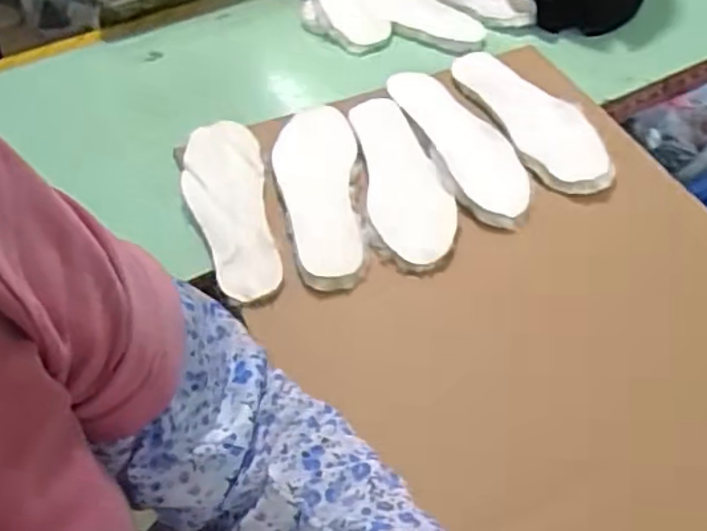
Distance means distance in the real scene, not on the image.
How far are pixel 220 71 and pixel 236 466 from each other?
0.841 meters

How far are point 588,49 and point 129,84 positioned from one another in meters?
0.637

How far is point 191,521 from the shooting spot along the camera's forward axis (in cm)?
34.6

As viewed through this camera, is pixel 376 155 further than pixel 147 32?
No

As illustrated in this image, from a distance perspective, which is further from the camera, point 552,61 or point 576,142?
point 552,61

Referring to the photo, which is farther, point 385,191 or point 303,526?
point 385,191

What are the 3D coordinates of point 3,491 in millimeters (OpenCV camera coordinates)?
(-101, 66, 223)

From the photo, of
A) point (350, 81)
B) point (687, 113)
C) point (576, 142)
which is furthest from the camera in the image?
point (687, 113)

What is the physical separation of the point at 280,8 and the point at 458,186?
458 millimetres

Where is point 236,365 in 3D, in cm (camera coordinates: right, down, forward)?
(-5.5, 4.8, 35.8)

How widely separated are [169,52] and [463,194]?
0.527m

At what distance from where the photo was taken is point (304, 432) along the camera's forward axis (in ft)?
1.127

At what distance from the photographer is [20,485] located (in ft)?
0.747

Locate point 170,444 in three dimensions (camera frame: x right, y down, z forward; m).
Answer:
(-0.076, 0.074, 0.316)

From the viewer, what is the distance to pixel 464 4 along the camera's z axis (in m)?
1.057

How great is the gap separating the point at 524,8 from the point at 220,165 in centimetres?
48.8

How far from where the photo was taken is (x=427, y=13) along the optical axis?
3.451 ft

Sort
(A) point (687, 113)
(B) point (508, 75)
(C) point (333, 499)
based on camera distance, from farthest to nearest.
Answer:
(A) point (687, 113)
(B) point (508, 75)
(C) point (333, 499)

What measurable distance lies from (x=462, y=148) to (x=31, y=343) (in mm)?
695

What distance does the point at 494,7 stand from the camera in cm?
104.3

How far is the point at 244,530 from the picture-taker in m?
0.330

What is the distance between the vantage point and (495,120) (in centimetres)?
90.3

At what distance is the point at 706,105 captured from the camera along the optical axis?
1461 millimetres
